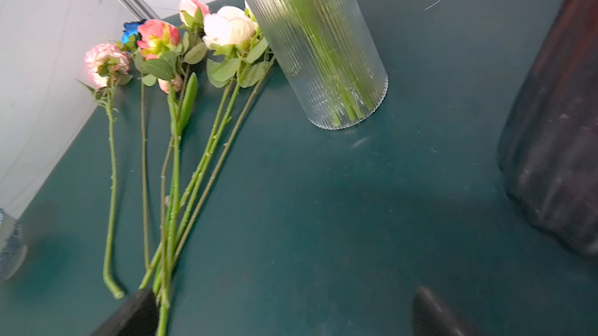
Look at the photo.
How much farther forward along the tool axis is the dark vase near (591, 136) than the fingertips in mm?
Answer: 45 mm.
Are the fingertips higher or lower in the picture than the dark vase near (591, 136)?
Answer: Lower.
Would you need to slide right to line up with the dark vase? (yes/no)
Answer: Yes.
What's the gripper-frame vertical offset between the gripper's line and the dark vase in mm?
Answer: 37 mm up.
